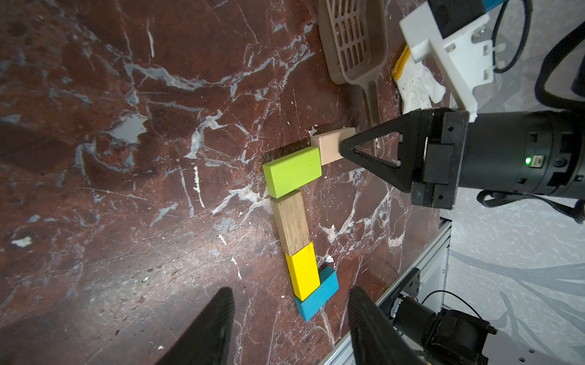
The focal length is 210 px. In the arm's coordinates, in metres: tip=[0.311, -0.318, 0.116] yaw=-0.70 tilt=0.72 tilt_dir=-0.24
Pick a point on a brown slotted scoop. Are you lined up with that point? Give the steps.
Brown slotted scoop: at (352, 23)
Where the gripper would land if lowered vertically: (216, 227)
Gap right in the picture ≈ 0.161 m
Gap up in the picture ≈ 0.191 m
Picture right, in the arm's axes = (cos(yaw), sin(yaw)) = (cos(-0.70), sin(-0.70)) = (0.765, -0.644)
Picture up, in the arm's axes = (-sin(yaw), cos(yaw)) = (0.644, 0.765)
Move = gap right * picture right + gap up * picture up = 0.161 * (0.765, -0.644) + 0.191 * (0.644, 0.765) = (0.246, 0.042) m
New position = tip + move = (0.311, -0.318) + (0.246, 0.042) = (0.557, -0.276) m
Distance to move = sqrt(0.246^2 + 0.042^2) = 0.250 m
Lined up (within 0.02 m)? 0.250 >= 0.02, so no
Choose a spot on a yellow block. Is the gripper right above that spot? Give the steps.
Yellow block: at (301, 262)
Where the gripper would land if lowered vertically: (216, 227)
Gap right in the picture ≈ 0.083 m
Gap up in the picture ≈ -0.054 m
Picture right, in the arm's axes = (cos(yaw), sin(yaw)) = (cos(-0.70), sin(-0.70)) = (0.765, -0.644)
Picture up, in the arm's axes = (-sin(yaw), cos(yaw)) = (0.644, 0.765)
Move = gap right * picture right + gap up * picture up = 0.083 * (0.765, -0.644) + (-0.054) * (0.644, 0.765) = (0.029, -0.095) m
New position = tip + move = (0.311, -0.318) + (0.029, -0.095) = (0.340, -0.413) m
Distance to move = sqrt(0.029^2 + (-0.095)^2) = 0.099 m
Lined up (within 0.02 m)? 0.099 >= 0.02, so no
